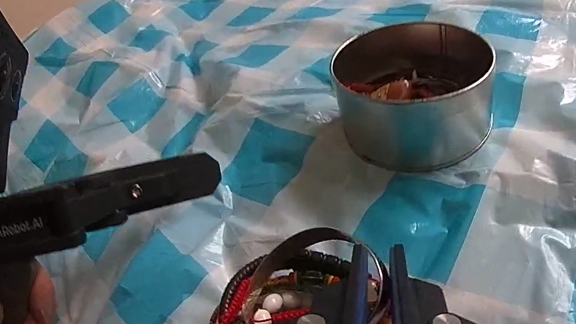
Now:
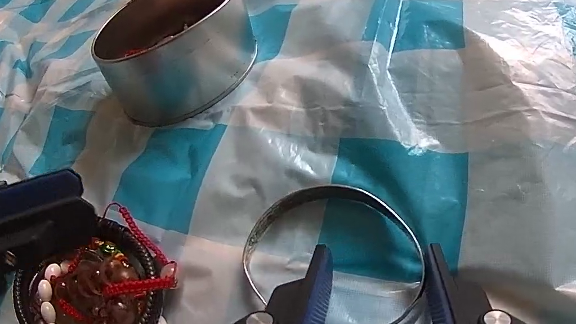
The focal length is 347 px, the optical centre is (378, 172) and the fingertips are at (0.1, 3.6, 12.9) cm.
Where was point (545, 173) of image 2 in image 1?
out of view
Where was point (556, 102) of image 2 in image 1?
out of view
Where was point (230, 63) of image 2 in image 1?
[480, 126]
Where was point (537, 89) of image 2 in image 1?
out of view
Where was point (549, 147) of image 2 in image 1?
out of view
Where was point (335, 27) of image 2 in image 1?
[574, 109]
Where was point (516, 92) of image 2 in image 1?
out of view
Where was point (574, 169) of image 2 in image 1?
out of view
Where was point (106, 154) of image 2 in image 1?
[336, 186]
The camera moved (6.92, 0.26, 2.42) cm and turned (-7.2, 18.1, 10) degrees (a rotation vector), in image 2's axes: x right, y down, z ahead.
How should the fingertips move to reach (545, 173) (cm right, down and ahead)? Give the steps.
In image 1: out of view, so can't triangulate
Depth ≈ 11.2 cm
Right of the camera ≈ 5.8 cm
Down from the camera ≈ 0.1 cm
From the fingertips = (right, down, depth) - fingertips = (5.8, 0.1, 11.2) - (0.1, 3.6, 12.9) = (5.7, -3.5, -1.7) cm
Is that point where the fingertips would close? no
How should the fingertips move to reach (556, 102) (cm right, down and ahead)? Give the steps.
In image 1: out of view, so can't triangulate
Depth ≈ 12.7 cm
Right of the camera ≈ 7.3 cm
Down from the camera ≈ -2.9 cm
From the fingertips = (right, down, depth) - fingertips = (7.3, -2.9, 12.7) - (0.1, 3.6, 12.9) = (7.2, -6.5, -0.2) cm
Is that point where the fingertips would close? no
